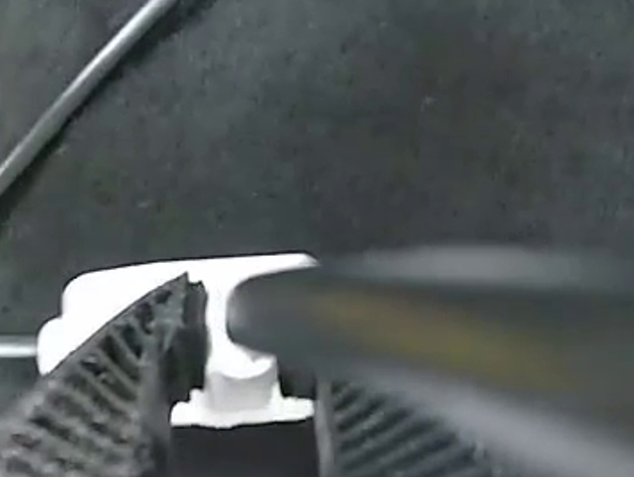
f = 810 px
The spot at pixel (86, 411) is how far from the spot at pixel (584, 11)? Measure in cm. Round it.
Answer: 12 centimetres
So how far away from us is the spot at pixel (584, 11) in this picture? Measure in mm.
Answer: 159 millimetres
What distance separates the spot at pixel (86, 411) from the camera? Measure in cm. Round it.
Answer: 10 centimetres
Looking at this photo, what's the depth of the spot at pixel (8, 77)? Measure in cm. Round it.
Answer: 18 centimetres
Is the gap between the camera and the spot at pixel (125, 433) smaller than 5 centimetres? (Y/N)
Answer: N
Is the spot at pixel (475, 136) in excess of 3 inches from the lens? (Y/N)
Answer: Y
